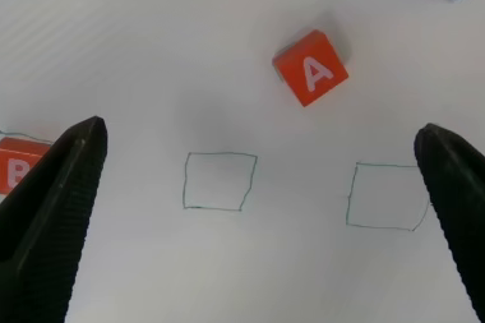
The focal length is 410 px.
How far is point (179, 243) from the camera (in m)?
0.275
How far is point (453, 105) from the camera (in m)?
0.254
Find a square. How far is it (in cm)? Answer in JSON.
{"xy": [217, 184], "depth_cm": 25.9}
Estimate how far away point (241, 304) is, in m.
0.303
